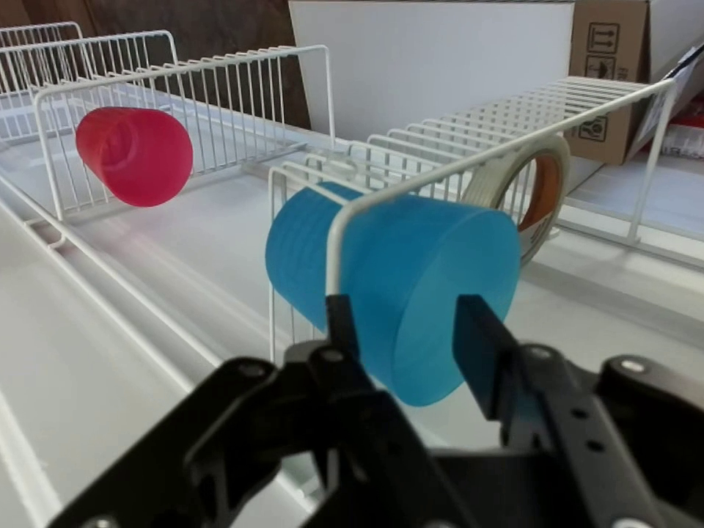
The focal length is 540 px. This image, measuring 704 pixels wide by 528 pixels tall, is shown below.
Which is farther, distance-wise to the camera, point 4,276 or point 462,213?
point 4,276

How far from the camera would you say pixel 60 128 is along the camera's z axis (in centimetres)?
76.9

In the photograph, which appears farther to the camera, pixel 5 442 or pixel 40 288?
pixel 40 288

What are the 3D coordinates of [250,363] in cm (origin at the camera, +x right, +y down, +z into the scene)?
(-2.3, 2.2, 11.8)

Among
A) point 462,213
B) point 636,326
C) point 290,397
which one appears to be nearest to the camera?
point 290,397

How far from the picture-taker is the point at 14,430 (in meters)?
0.258

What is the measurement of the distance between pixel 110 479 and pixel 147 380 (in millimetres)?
221

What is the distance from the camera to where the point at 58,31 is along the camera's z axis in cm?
107.2

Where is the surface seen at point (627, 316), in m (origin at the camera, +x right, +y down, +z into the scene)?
(0.170, 0.033, 0.349)

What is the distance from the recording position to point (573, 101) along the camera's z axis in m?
0.314

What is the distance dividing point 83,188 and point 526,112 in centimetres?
47.1

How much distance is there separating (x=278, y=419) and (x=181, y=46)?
134.2 cm

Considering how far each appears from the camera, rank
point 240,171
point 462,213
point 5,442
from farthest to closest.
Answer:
point 240,171, point 5,442, point 462,213

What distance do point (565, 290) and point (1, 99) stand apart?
1050mm

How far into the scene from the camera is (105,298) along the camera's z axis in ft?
1.207

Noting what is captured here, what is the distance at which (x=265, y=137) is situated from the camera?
2.179 ft

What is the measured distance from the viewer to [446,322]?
209 mm

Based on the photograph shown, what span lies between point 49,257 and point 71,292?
0.230 ft

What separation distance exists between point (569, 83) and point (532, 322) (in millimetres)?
156

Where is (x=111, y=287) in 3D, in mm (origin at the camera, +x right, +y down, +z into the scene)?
(-177, 17, 383)

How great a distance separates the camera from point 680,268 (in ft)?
1.287

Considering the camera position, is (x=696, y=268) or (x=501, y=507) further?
(x=696, y=268)

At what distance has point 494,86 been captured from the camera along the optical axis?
3.629ft
